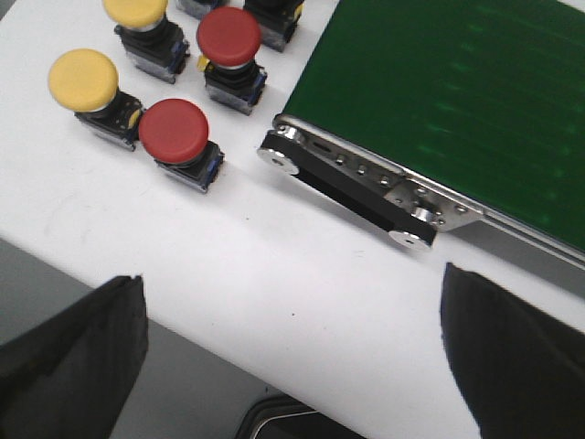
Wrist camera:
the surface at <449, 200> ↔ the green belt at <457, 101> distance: 0.060 m.
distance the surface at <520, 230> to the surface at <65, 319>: 0.243 m.
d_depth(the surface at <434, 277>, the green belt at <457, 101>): 0.045 m.
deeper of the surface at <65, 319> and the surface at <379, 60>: The surface at <379, 60>.
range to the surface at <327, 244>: 0.313 m.
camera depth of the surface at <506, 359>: 0.085 m.
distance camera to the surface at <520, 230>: 0.256 m.
